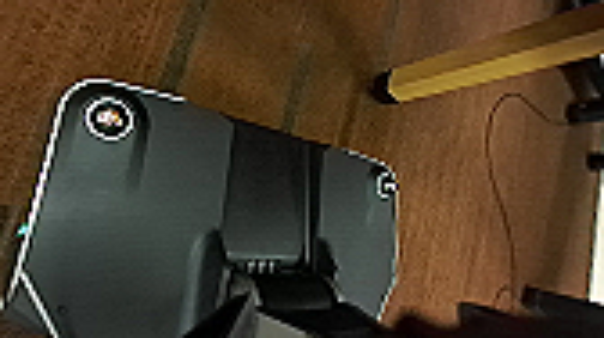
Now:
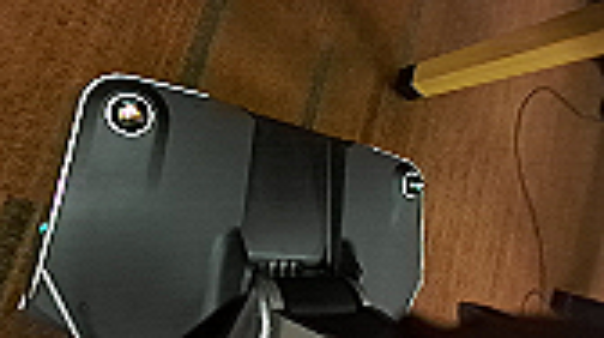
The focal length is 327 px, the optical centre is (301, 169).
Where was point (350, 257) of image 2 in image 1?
[326, 255]
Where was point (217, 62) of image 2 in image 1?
[196, 67]
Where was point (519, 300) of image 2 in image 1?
[491, 296]
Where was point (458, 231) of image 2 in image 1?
[432, 231]
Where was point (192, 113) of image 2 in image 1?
[170, 116]
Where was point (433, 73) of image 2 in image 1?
[407, 80]
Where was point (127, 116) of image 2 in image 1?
[106, 120]
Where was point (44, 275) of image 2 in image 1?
[23, 277]
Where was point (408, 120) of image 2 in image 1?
[384, 124]
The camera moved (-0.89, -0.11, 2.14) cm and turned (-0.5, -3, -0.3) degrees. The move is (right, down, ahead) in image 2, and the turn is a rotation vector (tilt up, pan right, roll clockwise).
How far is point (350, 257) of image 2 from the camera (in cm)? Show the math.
Match in image 1: (326, 255)
Lens distortion: small
Corrected for the turn = (326, 255) rotated by (0.5, 3, 0.3) degrees = (343, 253)
Parallax in x = 343 - 350 = -7 px, too small to triangulate
Depth: about 58.9 cm
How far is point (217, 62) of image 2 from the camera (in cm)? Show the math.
Match in image 1: (196, 67)
Lens distortion: small
Corrected for the turn = (196, 67) rotated by (0.5, 3, 0.3) degrees = (215, 65)
Parallax in y = 65 - 62 = 3 px, too small to triangulate
Depth: about 76.1 cm
